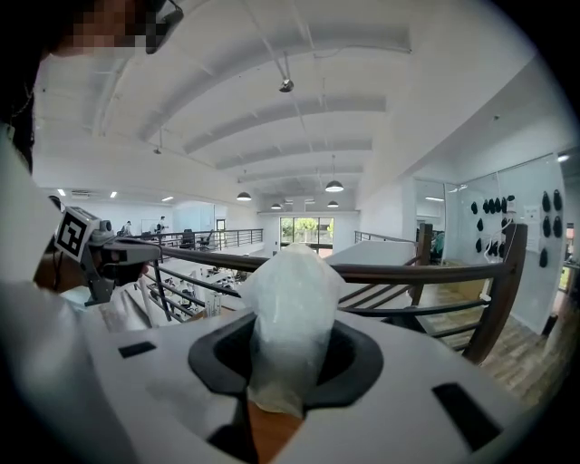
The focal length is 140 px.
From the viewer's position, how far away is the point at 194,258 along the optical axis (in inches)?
31.87

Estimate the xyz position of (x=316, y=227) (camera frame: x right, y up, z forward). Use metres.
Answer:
(1.415, 0.403, 7.363)

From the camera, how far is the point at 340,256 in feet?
6.210

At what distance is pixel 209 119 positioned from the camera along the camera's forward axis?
2.342 m

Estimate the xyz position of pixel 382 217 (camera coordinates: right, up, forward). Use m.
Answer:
(2.651, 0.501, 3.497)

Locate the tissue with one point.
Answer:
(291, 289)

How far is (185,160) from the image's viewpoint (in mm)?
3603

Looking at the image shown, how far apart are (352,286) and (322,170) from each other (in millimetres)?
4641

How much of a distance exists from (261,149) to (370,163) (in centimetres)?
355.4

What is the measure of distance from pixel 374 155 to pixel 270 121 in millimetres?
2937

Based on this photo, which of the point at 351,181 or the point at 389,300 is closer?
the point at 389,300

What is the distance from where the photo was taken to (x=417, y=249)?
1592 millimetres

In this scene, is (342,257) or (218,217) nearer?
(342,257)

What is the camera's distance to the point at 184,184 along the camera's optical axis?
12.506 ft

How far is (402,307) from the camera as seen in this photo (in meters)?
1.547

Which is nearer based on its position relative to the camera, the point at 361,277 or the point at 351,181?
the point at 361,277

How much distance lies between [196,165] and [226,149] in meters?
1.352

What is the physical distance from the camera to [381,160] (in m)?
2.780
